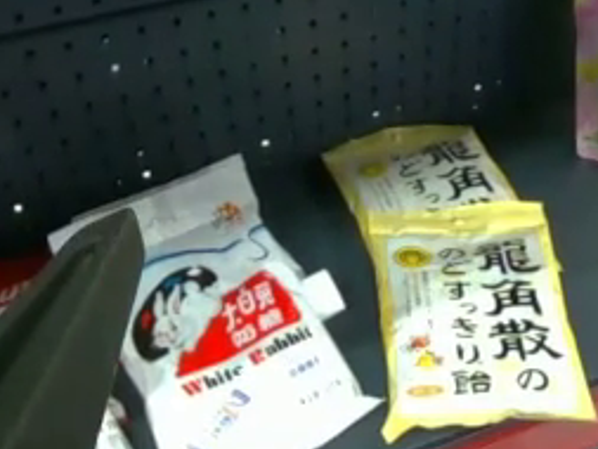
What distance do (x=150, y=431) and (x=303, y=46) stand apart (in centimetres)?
30.1

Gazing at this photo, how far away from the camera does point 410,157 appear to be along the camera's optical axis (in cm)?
63.7

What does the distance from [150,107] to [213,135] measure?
0.055 m

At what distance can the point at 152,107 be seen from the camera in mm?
592

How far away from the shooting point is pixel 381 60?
2.047 ft

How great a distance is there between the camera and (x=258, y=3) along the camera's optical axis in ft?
1.866

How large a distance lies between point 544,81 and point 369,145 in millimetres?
171

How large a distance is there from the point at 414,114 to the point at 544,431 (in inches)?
11.92

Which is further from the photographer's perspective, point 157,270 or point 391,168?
point 391,168

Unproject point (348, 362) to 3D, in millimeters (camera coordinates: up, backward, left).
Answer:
(-92, -510, -34)

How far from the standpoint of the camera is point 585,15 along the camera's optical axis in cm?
59.2

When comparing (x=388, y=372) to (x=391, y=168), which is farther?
(x=391, y=168)

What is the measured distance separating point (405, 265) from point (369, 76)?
0.561 feet

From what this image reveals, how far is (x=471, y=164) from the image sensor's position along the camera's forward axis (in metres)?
0.622

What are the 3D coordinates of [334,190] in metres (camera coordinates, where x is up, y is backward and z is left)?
(0.027, -0.638, -0.031)

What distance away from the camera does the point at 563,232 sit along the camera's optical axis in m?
0.589

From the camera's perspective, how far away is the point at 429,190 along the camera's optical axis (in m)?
0.605

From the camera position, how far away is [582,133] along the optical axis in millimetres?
638

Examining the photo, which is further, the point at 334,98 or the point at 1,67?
the point at 334,98

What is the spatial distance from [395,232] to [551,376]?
0.163 m

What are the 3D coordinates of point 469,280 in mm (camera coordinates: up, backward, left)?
(-39, -530, -119)
